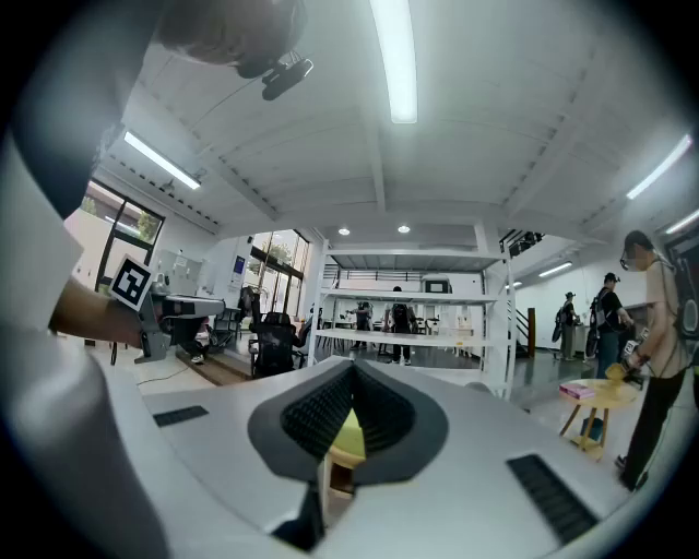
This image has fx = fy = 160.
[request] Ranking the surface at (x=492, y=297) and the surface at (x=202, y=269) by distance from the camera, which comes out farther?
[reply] The surface at (x=202, y=269)
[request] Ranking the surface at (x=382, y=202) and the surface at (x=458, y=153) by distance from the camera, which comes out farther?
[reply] The surface at (x=382, y=202)
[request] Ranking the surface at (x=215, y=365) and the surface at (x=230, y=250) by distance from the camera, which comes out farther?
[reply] The surface at (x=230, y=250)
